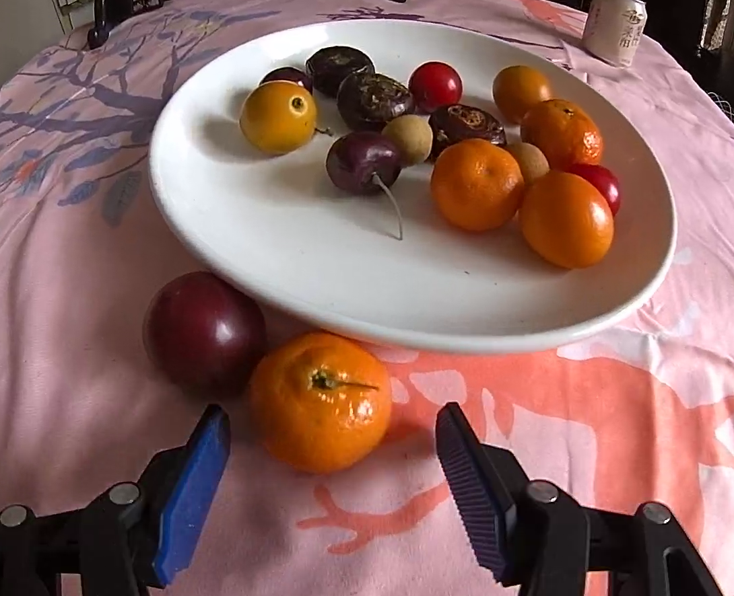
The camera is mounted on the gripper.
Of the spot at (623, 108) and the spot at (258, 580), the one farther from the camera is the spot at (623, 108).
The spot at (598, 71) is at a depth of 12.1 inches.
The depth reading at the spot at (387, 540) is 4.2 inches.
